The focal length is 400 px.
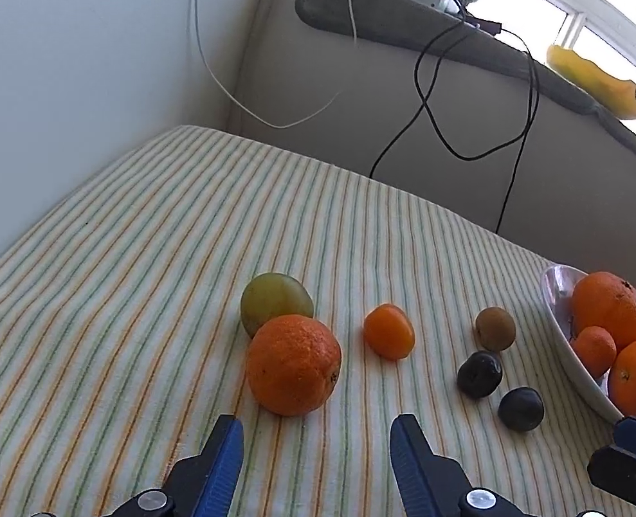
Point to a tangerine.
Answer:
(294,365)

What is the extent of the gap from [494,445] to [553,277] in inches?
6.37

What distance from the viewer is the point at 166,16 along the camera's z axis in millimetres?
252

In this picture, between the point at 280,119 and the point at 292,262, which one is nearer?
the point at 292,262

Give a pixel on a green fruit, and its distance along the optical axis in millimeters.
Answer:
(276, 298), 165 millimeters

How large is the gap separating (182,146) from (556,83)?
46.7 cm

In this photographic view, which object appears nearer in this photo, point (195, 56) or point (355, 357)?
point (355, 357)

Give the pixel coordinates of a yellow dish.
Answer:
[600,79]

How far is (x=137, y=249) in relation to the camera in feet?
0.646

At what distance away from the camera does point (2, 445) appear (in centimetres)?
9.4

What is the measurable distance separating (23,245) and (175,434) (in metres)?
0.141

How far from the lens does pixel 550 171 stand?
0.490 m

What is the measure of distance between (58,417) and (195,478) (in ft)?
0.251

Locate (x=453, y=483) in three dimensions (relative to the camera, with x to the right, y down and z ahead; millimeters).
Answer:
(31, 50, 75)

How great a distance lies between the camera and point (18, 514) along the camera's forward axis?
7.9cm

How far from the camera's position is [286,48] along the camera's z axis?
46.0cm

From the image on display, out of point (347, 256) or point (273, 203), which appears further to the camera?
point (273, 203)

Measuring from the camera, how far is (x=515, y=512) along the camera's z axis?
6.1 centimetres

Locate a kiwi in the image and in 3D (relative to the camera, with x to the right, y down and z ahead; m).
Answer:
[495, 328], at (0.104, 0.038, 0.211)

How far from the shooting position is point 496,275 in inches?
11.54

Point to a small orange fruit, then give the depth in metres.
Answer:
(389, 333), 0.187 metres

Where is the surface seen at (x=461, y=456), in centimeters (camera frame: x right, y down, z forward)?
(6.4, 8.5, 14.9)
